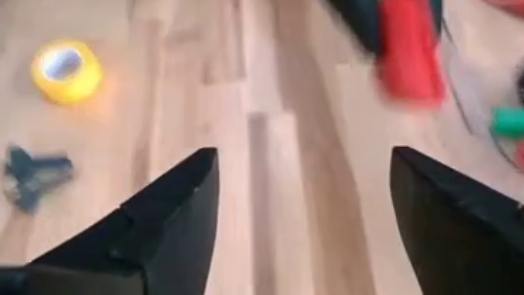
(1) fingertips to the yellow tape at (64, 66) under 820 millimetres? Return a boolean.
Solution: True
